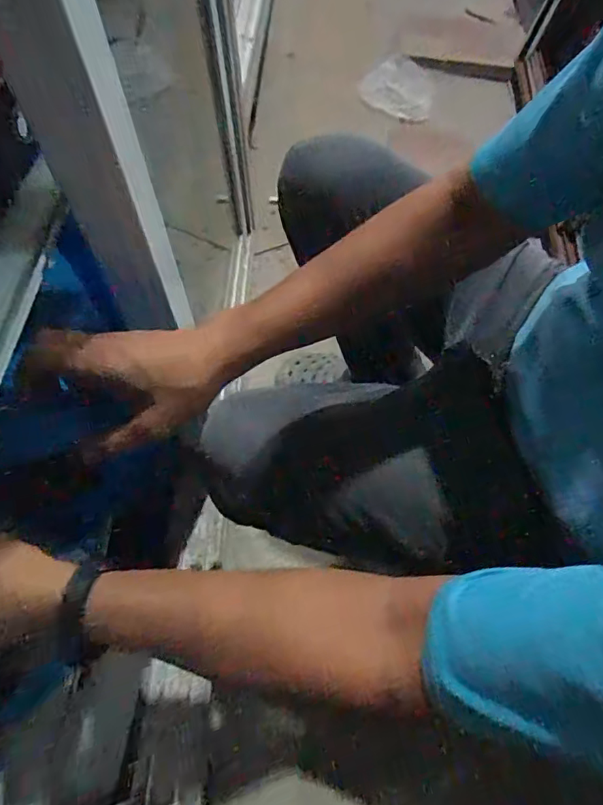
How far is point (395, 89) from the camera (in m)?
1.550
